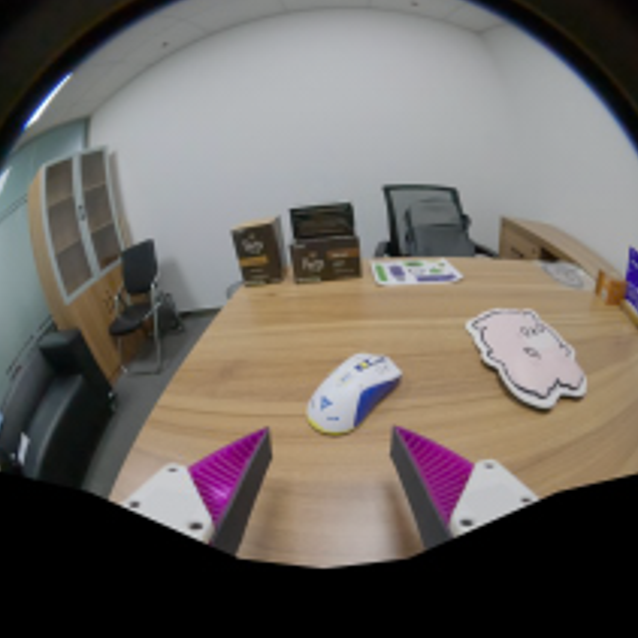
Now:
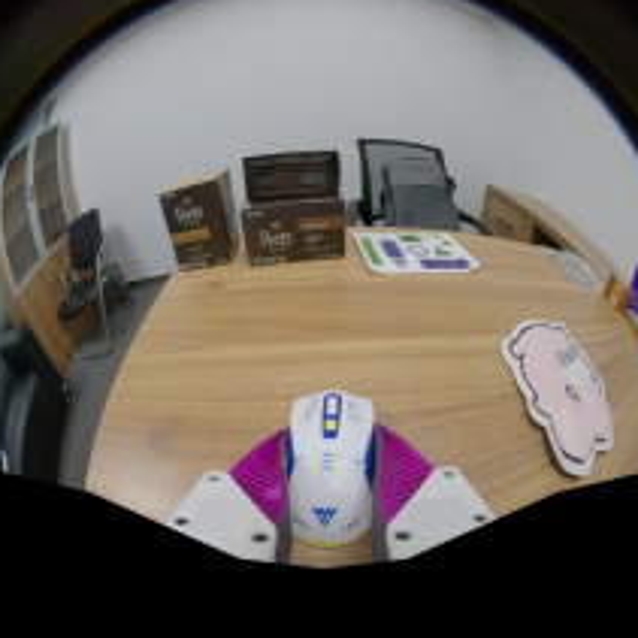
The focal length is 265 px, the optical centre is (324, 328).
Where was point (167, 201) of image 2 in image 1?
[238, 235]
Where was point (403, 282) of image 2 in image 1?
[400, 291]
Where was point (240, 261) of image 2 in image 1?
[288, 280]
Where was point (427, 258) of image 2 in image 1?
[422, 275]
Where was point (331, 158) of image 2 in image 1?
[347, 208]
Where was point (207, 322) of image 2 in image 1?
[265, 313]
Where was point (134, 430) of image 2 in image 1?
[209, 369]
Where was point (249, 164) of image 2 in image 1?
[294, 214]
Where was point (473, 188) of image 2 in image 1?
[493, 223]
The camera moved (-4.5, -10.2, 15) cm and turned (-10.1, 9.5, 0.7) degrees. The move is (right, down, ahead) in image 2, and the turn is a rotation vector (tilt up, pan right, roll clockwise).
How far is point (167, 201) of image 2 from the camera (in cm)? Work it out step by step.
In image 1: (238, 235)
Lens distortion: too large to triangulate
Depth by eye ≈ 30.6 cm
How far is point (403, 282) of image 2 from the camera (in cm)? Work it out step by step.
In image 1: (400, 291)
Lens distortion: small
With the camera's turn undone = (400, 291) rotated by (10.1, -9.5, -0.7) degrees = (355, 243)
Parallax in x = 355 - 403 = -48 px
Pixels from centre = 355 - 324 = 31 px
Depth = (focal length × move right - pixels from centre × move ahead) / parallax = (265 × (-4.5) - 31 × 15) / (-48) = (-1192.5 - 465) / (-48) = -1657.5 / (-48) = 34.5 cm
